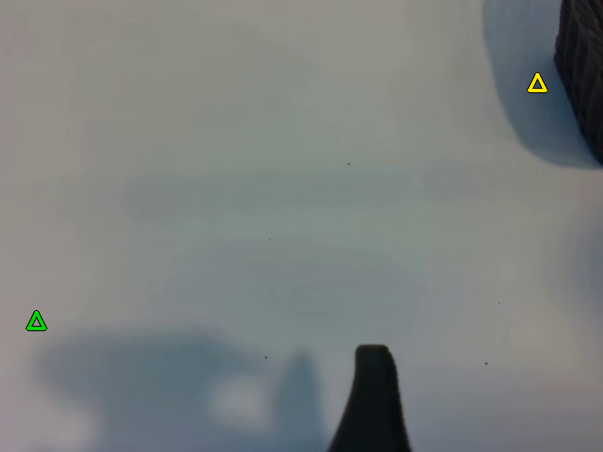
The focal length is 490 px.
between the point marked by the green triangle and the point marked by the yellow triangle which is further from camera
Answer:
the point marked by the yellow triangle
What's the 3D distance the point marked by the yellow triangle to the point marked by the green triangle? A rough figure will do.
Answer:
around 369 millimeters
